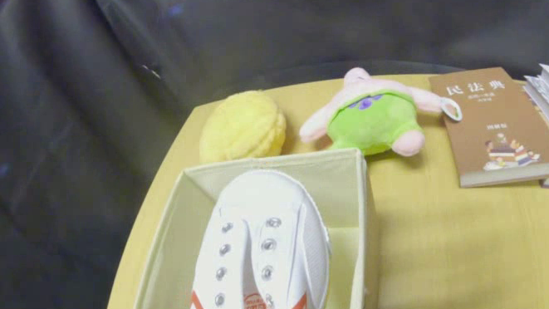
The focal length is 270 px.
**Let me know the depth of the surface at [124, 304].
A: 81 centimetres
B: 293 centimetres
C: 42 centimetres
D: 154 centimetres**
C: 42 centimetres

**How far are the surface at [311, 121] and the surface at [227, 91] from each other?
A: 54 centimetres
B: 186 centimetres
C: 100 centimetres
D: 29 centimetres**
A: 54 centimetres

**Could you estimate how far the surface at [456, 300] is from the camera?
A: 22 centimetres
B: 11 centimetres
C: 44 centimetres
D: 87 centimetres**
A: 22 centimetres

